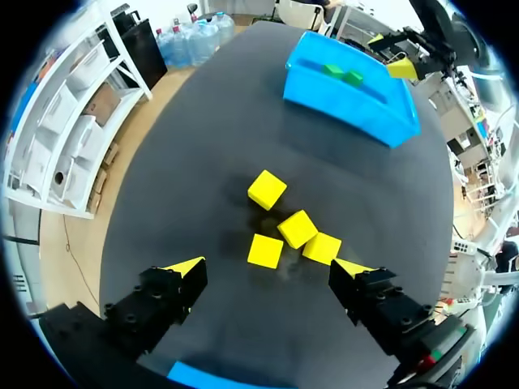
Planning a pinch grasp on the yellow cube at pixel column 268, row 188: how wide is it, in meters? Answer: 0.030 m
How far off is the green cube at pixel column 332, row 70 from whoever took this picture, in meters? Answer: 0.225 m
Estimate the distance from the camera to the yellow cube at pixel column 268, row 188. Use meters. Answer: 0.178 m
Work out how far the yellow cube at pixel column 268, row 188 is from the green cube at pixel column 332, row 70. Use meters. Answer: 0.250 m
